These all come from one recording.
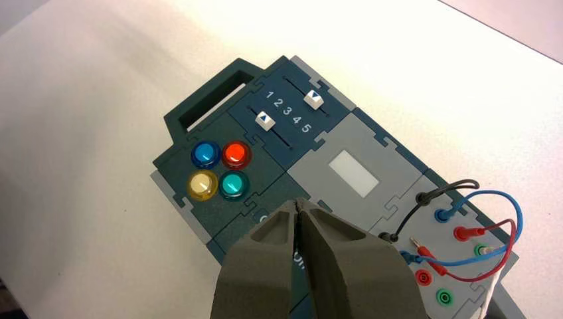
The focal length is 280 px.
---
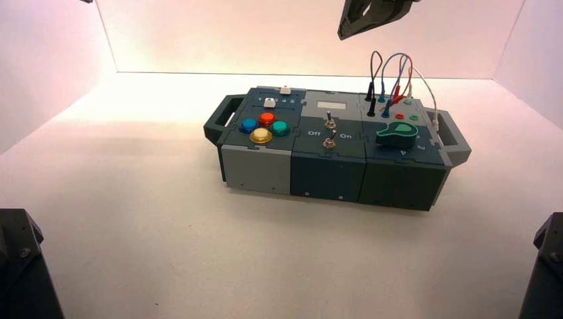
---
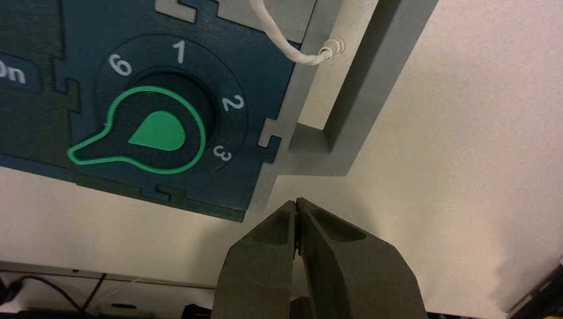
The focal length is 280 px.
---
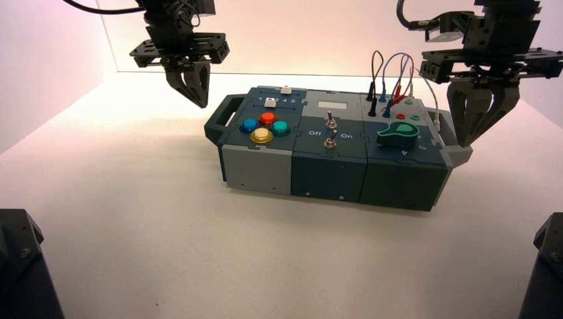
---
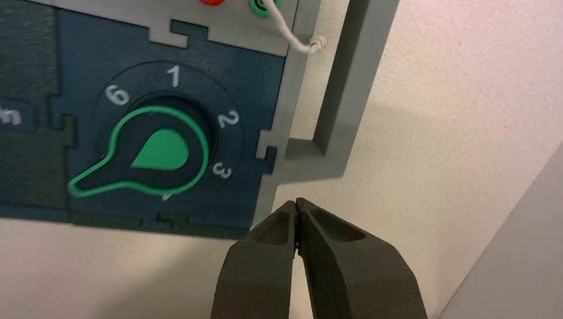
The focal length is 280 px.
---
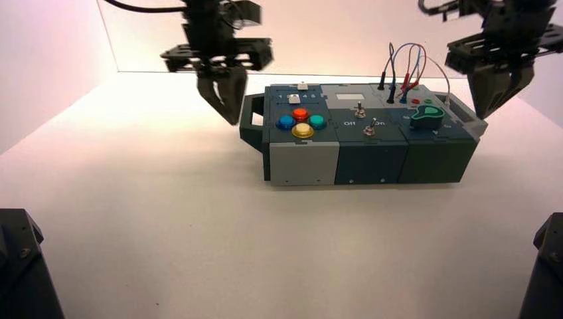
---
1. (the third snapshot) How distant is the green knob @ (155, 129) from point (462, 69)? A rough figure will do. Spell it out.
Nine inches
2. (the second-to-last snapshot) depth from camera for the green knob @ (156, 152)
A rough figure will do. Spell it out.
Five inches
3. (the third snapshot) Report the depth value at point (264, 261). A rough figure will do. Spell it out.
Three inches
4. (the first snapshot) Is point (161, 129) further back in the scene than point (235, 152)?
Yes
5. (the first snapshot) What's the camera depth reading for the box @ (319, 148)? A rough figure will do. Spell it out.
Twelve inches
